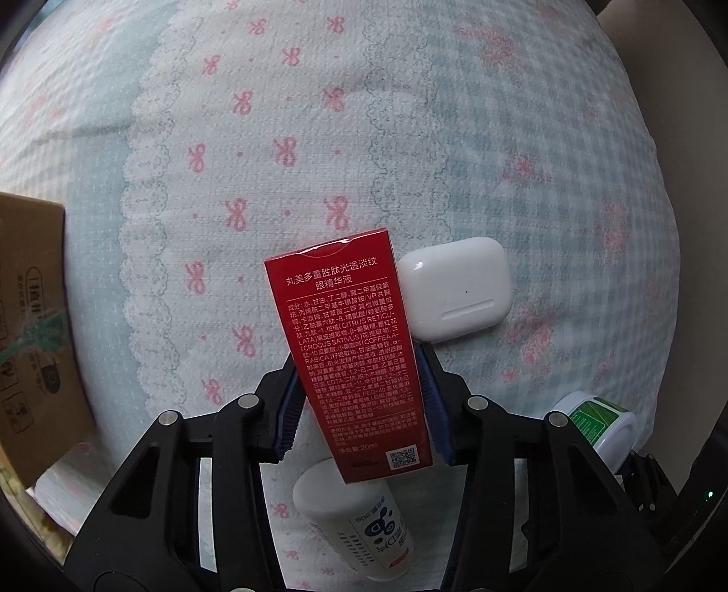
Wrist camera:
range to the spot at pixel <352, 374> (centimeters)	9.2
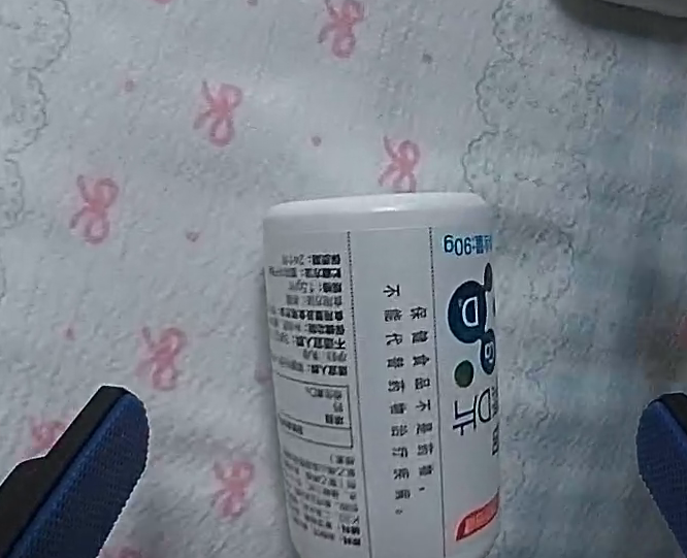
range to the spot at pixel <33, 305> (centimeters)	14.1
